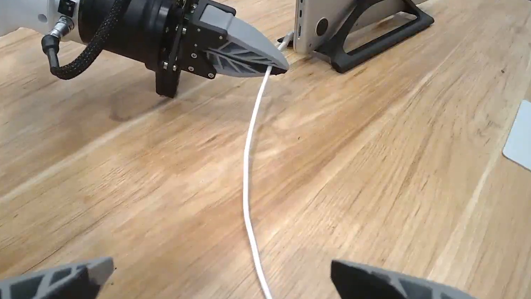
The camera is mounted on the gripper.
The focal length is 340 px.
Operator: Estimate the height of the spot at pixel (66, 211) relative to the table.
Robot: roughly 0.0cm
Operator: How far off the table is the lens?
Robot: roughly 19.4cm
